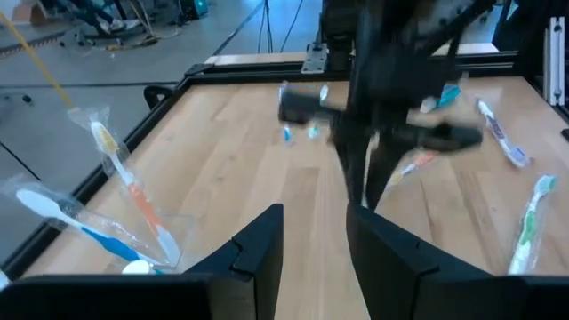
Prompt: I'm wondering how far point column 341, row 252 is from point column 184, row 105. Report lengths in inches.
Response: About 19.0 in.

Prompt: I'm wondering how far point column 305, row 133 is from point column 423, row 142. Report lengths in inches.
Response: About 10.4 in.

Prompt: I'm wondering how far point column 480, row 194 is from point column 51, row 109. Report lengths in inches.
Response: About 131.9 in.

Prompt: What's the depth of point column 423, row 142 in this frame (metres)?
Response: About 0.255 m.

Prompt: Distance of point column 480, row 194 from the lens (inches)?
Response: About 14.1 in.

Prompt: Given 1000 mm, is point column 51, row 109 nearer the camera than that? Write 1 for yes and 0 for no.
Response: 0

